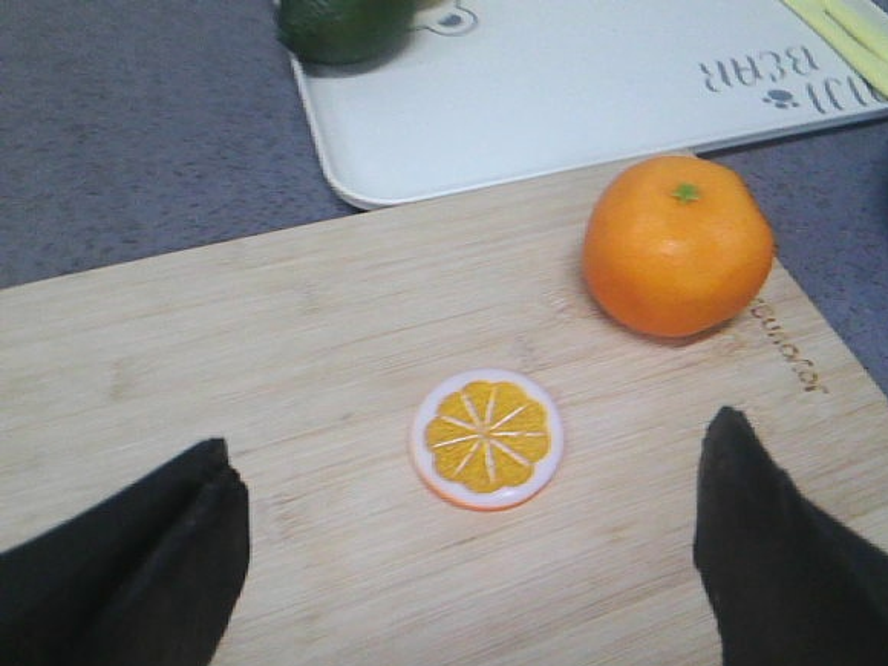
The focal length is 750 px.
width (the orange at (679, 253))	0.07m.
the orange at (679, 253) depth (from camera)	0.28m.
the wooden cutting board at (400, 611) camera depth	0.24m.
